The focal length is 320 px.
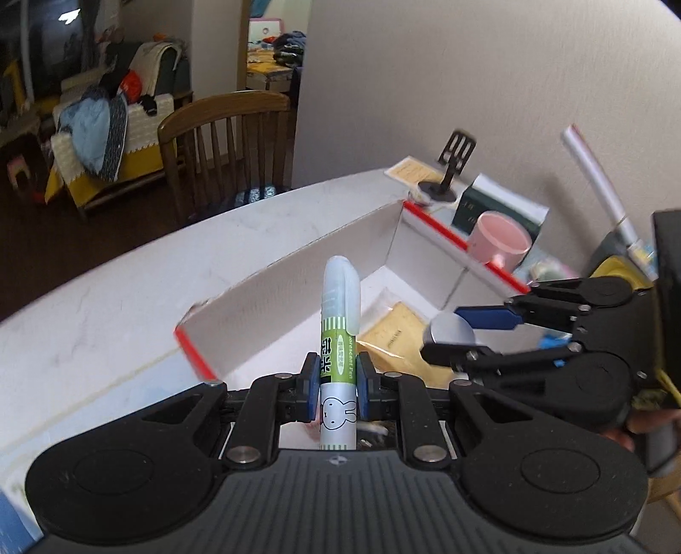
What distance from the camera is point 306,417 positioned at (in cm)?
9.8

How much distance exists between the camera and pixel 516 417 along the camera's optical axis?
0.072 m

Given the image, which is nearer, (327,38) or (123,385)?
(123,385)

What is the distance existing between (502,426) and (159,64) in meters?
1.935

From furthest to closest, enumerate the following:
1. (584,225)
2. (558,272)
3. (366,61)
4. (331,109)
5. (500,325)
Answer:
(331,109) → (366,61) → (584,225) → (558,272) → (500,325)

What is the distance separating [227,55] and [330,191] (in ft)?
5.316

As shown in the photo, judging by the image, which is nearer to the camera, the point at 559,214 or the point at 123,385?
the point at 123,385

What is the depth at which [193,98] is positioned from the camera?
1497mm

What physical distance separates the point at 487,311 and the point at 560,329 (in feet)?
0.190

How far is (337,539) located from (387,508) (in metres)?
0.011

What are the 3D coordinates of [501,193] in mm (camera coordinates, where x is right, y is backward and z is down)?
(285, -484, -156)

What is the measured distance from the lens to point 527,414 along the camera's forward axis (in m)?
0.070

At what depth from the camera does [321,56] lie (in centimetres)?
75.6

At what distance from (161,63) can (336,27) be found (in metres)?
1.190

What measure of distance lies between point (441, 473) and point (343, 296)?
0.123 metres

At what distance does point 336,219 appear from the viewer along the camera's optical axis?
1.609 feet

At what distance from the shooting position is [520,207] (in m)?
0.462

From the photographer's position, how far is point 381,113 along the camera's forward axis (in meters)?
0.731

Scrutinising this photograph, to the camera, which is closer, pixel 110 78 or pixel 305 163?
pixel 305 163

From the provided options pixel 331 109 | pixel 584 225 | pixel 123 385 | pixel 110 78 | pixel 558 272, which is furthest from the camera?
pixel 110 78

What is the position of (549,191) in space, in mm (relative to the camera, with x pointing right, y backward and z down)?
(429, -518, -186)

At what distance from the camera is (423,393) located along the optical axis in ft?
0.294

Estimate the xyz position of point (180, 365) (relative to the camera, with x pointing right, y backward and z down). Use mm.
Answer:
(-163, -296, 85)
